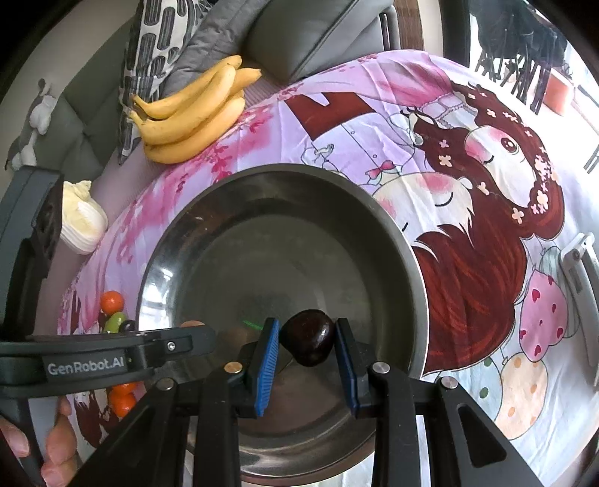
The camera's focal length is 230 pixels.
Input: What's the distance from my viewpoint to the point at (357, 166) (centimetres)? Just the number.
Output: 18.1
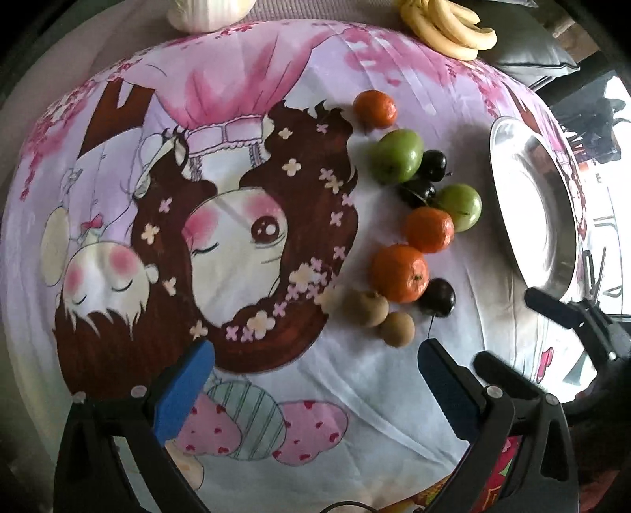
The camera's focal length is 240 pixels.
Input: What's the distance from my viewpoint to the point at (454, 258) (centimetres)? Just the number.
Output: 20.8
